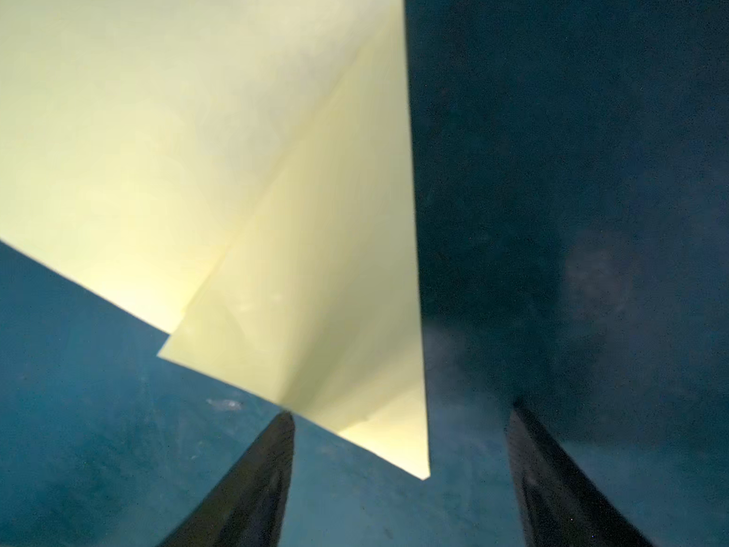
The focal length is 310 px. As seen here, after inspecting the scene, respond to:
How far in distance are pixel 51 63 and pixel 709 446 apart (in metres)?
0.193

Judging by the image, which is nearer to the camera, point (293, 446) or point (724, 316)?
point (724, 316)

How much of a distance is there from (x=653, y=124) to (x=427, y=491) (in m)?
0.128

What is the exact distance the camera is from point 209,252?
0.302 ft

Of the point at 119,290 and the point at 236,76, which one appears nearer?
the point at 236,76

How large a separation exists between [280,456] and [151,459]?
11.2 cm

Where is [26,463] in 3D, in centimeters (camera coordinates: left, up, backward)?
(18.8, -9.9, -20.2)

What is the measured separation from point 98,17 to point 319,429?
0.126 m

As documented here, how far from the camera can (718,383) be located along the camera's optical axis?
2.95 inches

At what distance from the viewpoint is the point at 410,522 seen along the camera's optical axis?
0.133 metres

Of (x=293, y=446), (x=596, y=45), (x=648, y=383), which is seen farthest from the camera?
(x=293, y=446)

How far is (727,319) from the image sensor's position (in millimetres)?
68

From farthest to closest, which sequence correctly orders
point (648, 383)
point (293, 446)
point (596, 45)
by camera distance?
point (293, 446)
point (648, 383)
point (596, 45)

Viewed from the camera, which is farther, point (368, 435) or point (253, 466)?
point (368, 435)

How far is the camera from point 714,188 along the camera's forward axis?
5.9 cm

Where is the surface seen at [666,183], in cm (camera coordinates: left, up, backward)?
(-6.5, 1.8, -6.1)

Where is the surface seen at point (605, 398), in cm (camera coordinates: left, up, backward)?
(-6.9, -3.3, -8.5)

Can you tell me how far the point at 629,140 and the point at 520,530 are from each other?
8.8 cm

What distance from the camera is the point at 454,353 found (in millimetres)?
94

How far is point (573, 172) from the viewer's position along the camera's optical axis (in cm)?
6.5

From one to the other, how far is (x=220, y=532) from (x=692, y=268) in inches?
4.53

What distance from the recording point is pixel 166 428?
0.150 meters

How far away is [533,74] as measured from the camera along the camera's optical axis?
0.059m
